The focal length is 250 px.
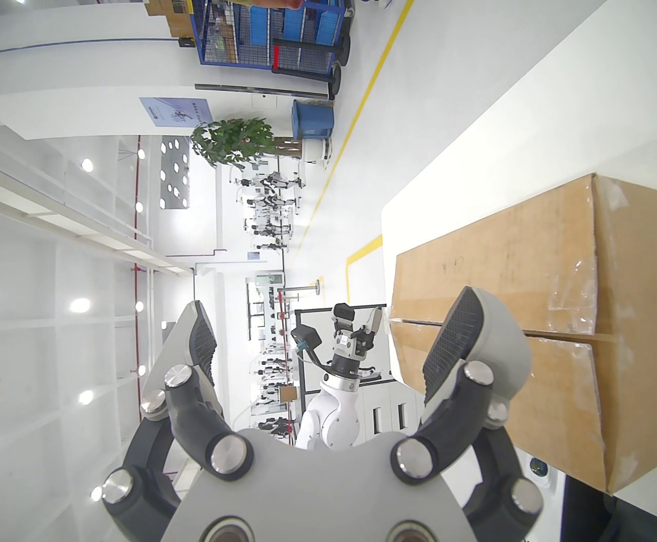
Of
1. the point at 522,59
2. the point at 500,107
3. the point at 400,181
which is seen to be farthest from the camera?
the point at 400,181

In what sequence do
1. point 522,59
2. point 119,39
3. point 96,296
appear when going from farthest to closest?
point 96,296 → point 119,39 → point 522,59

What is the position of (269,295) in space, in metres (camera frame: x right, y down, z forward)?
(-1.297, 0.572, 6.148)

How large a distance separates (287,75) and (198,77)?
1.15 m

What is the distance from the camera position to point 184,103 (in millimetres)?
3117

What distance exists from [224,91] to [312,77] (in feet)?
3.88

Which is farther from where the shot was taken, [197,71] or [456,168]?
[197,71]

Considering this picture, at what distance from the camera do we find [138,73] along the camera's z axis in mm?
2708

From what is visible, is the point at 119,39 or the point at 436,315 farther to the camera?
the point at 119,39

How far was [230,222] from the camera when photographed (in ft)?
19.96

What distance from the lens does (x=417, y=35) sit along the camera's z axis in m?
1.55

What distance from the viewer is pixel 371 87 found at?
2.28m

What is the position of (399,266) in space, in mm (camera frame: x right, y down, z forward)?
(139, -11, 445)

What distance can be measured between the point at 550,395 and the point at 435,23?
2.07 m

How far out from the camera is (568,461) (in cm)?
18.2

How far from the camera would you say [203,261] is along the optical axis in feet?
19.70

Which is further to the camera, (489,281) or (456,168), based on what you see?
(456,168)

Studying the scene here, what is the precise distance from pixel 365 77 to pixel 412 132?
4.168ft

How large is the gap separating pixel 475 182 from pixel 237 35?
373.5 cm

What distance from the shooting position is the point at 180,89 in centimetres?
290.6

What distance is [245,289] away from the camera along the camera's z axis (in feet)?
20.14

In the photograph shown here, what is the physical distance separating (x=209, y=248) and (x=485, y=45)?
6130mm

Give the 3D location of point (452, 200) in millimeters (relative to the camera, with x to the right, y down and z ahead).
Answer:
(284, -158, 525)
